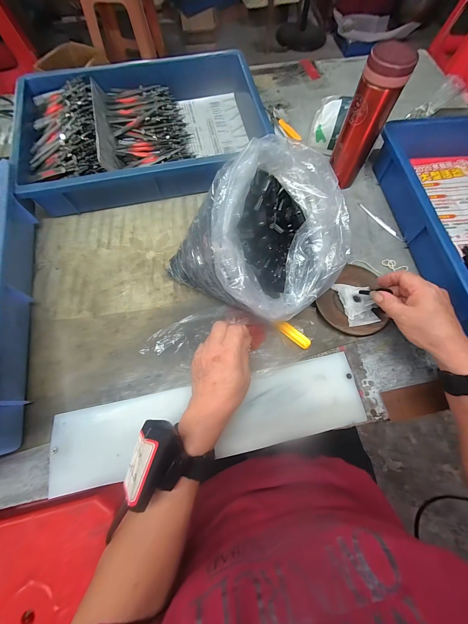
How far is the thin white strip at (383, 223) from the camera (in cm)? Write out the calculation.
Edge pixels: (359, 204), (403, 242)
Physical size: about 10.6 cm
Apparent size = sqrt((403 - 359)^2 + (242 - 204)^2) = 58 px
Focal length: about 240 px
Distance from the camera = focal length * physical size / apparent size = 240 * 10.6 / 58 = 43.9 cm
